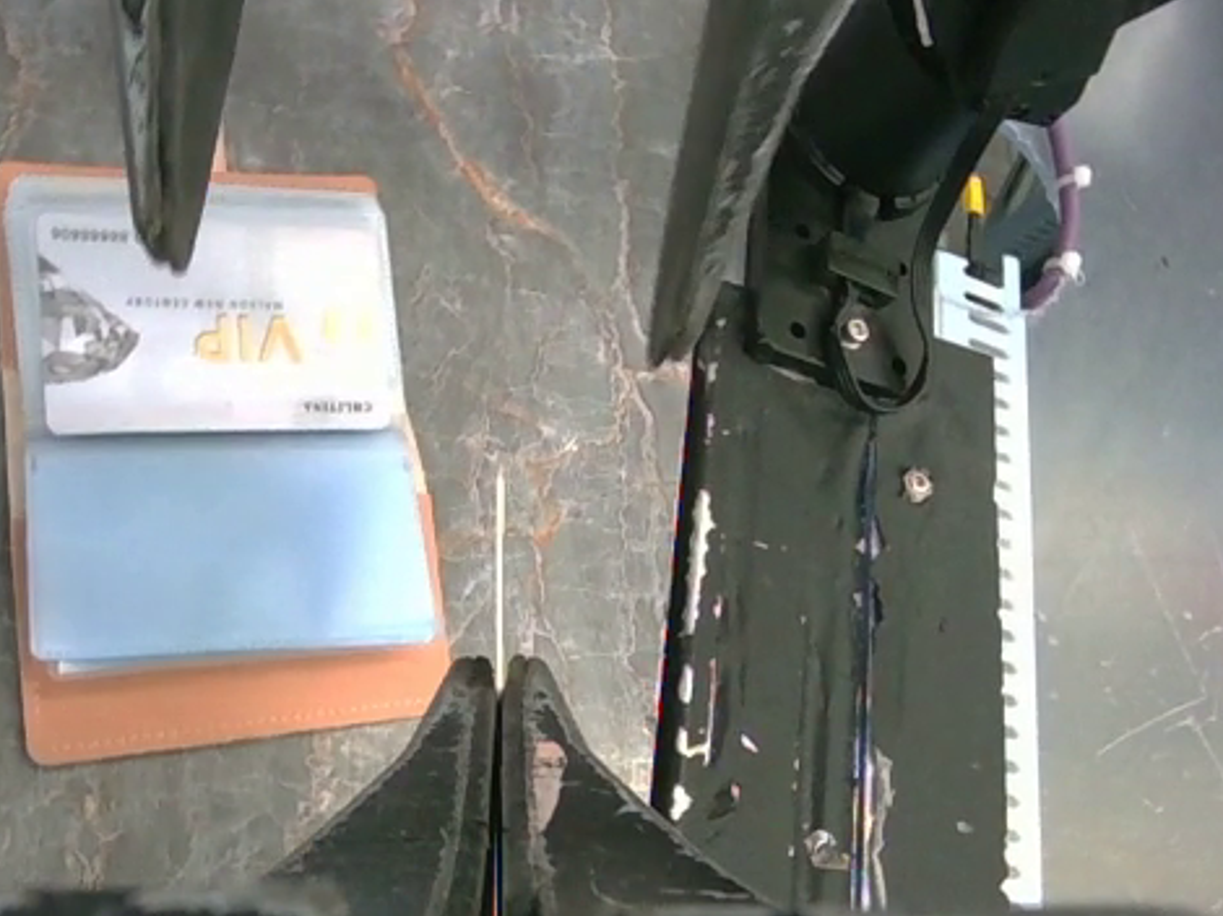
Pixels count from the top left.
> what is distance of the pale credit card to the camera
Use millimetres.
286 mm
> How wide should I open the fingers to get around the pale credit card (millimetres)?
88 mm
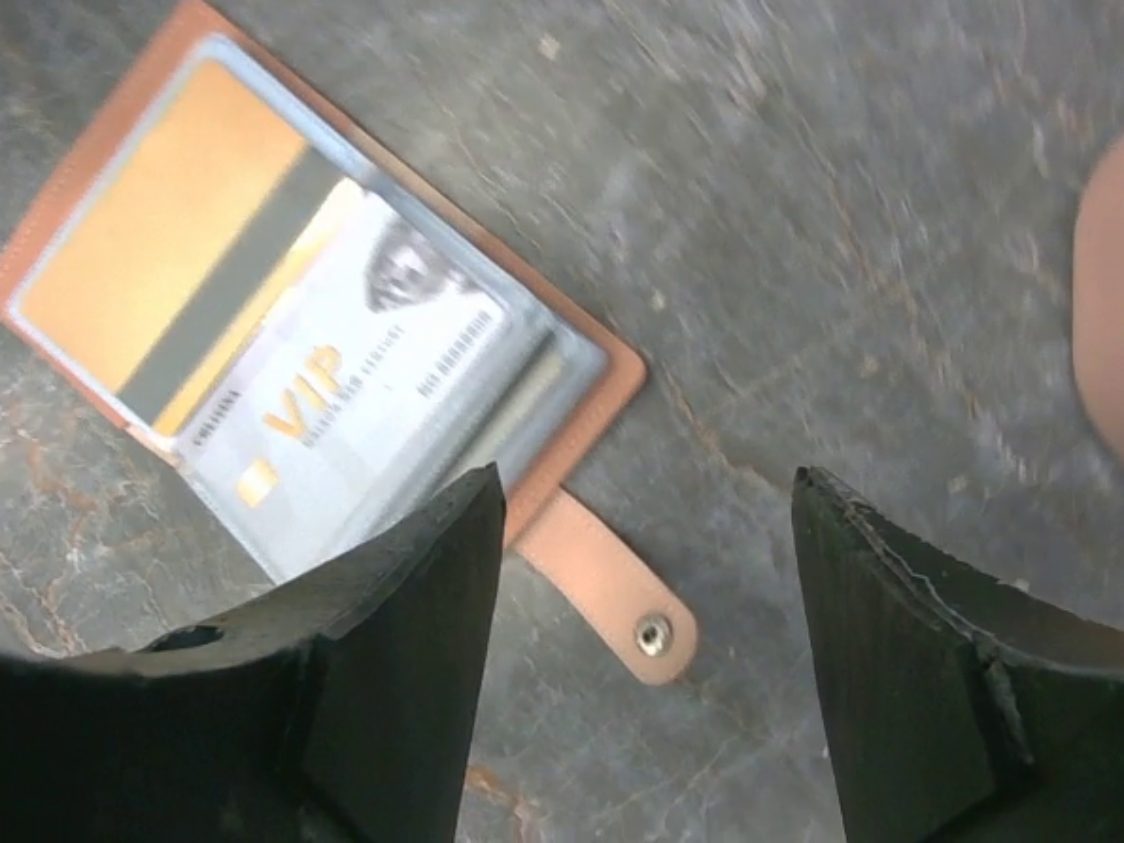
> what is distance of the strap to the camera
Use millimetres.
222 mm
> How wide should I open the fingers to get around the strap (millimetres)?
22 mm
